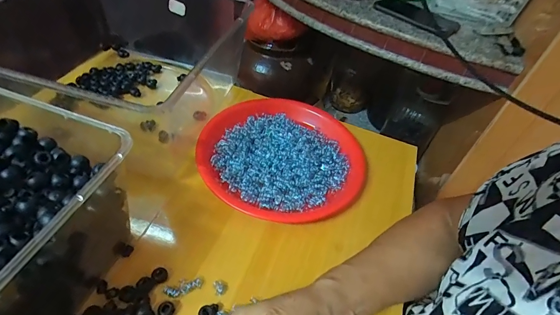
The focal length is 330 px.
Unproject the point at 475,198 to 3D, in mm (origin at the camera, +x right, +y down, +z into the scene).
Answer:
(194, 40, 323)

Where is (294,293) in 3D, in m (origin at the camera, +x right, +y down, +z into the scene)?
(0.012, 0.112, 0.267)

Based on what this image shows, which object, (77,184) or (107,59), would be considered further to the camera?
(107,59)

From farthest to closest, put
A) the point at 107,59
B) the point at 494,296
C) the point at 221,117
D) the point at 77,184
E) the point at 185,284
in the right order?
the point at 107,59 > the point at 221,117 > the point at 185,284 > the point at 77,184 > the point at 494,296

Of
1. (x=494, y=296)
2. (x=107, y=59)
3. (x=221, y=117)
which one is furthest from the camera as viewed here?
(x=107, y=59)

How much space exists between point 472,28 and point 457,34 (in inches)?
2.45

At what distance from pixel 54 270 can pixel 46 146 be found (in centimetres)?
12.2

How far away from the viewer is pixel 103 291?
1.055ft

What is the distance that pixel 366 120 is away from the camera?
1336 millimetres

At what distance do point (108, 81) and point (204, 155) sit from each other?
242 mm

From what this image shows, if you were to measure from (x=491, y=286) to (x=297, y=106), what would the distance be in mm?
373

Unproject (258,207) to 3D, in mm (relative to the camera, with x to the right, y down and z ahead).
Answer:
(-26, 61, 399)

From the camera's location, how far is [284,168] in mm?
437

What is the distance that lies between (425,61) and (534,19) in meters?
0.30

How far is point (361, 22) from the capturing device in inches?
25.88

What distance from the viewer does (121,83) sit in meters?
0.54

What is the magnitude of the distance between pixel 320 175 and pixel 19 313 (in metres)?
0.35

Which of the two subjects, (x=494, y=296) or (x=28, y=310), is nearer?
(x=494, y=296)

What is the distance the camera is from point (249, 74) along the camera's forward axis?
1052 millimetres

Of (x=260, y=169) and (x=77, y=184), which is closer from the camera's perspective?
(x=77, y=184)

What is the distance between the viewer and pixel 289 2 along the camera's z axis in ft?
2.47

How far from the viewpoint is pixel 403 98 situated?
1275 mm

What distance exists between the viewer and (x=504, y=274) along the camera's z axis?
221 millimetres
